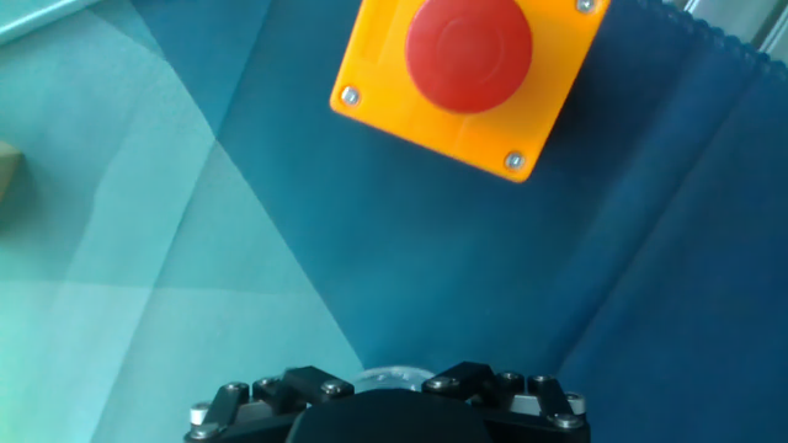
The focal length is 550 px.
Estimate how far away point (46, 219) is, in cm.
28.7
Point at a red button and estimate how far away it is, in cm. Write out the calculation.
Position in the image: (469, 49)
Edge pixels: (406, 56), (531, 56)
Apparent span = 531 - 406 = 125 px
True span ≈ 3.8 cm
Distance from the camera = focal length · true span / apparent span = 550 · 3.8 / 125 = 16.7 cm
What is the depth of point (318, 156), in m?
0.271
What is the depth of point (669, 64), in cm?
25.1
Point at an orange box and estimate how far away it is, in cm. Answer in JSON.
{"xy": [389, 79], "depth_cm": 19.8}
